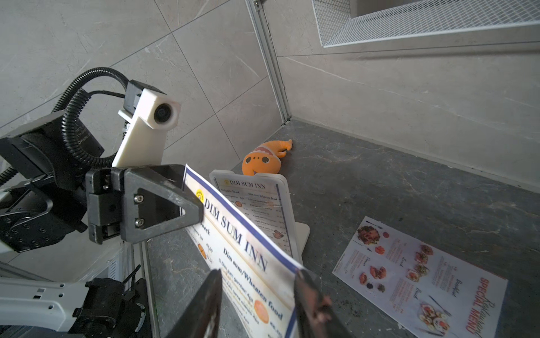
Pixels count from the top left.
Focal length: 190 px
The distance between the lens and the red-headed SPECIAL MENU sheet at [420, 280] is 31.3 cm.
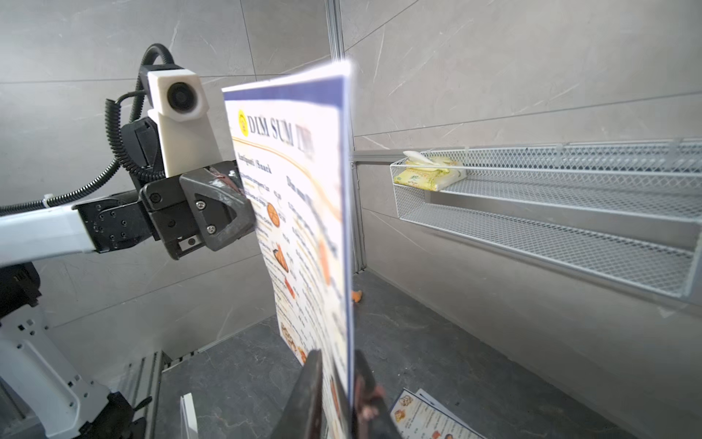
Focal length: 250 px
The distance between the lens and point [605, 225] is 37.9 cm.
